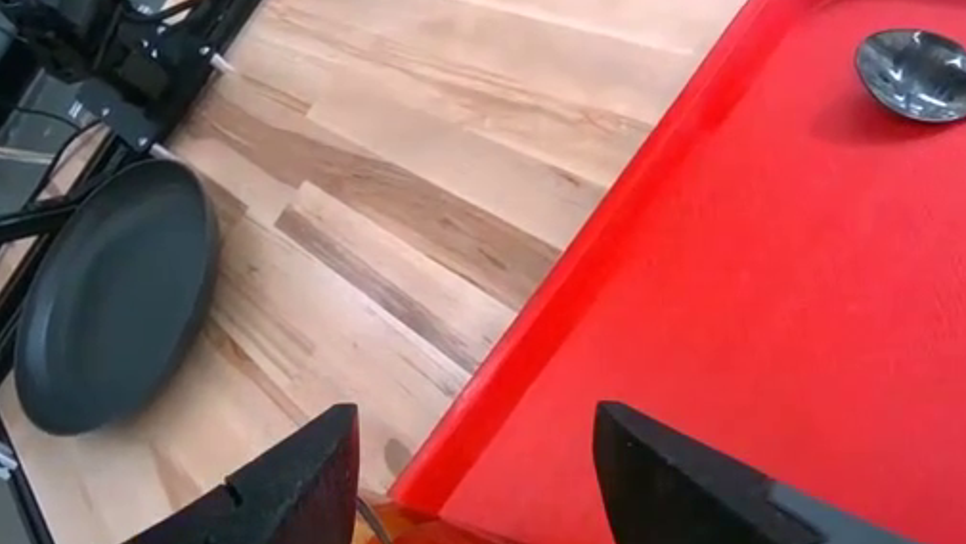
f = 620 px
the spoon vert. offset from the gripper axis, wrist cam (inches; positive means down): -2.4
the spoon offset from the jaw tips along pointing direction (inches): 8.1
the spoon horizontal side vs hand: right
